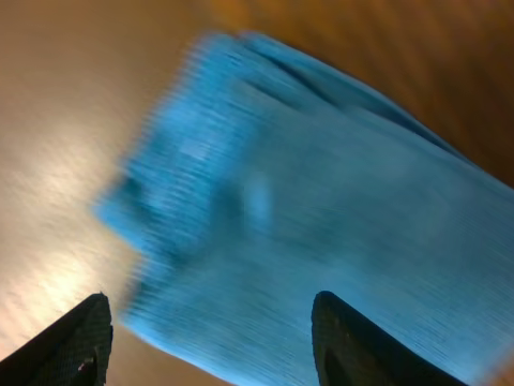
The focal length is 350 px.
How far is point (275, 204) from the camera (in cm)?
15.6
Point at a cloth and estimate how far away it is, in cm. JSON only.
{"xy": [291, 194], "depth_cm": 15.5}
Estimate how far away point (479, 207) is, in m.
0.147
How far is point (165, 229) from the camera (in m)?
0.163
